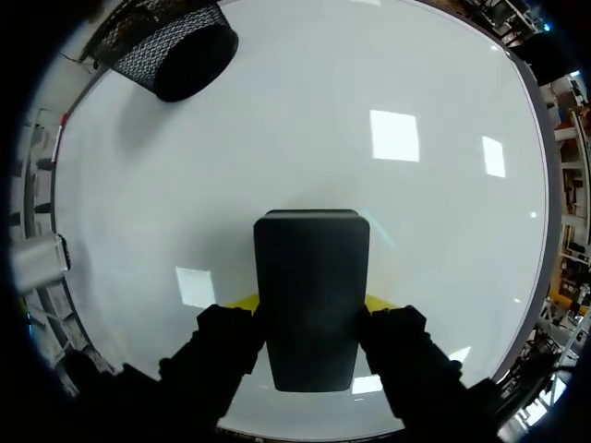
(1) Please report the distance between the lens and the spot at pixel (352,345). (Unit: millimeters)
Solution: Close to 89 mm.
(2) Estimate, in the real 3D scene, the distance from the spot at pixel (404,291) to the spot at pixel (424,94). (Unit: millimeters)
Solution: Around 138 mm, point to point.
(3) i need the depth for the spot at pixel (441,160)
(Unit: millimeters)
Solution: It's 101 mm away.
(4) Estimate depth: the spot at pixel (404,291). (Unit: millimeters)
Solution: The spot at pixel (404,291) sits about 112 mm away.
